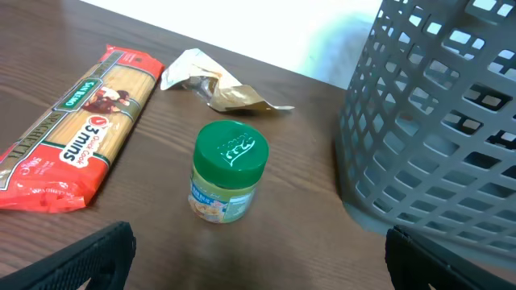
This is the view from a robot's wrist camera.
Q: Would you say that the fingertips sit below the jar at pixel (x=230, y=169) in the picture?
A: Yes
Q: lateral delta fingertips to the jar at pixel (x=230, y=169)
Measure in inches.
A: Left 1 in
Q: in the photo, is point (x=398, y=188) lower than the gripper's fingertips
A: No
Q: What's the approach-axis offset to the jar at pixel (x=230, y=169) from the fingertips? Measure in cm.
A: Roughly 11 cm
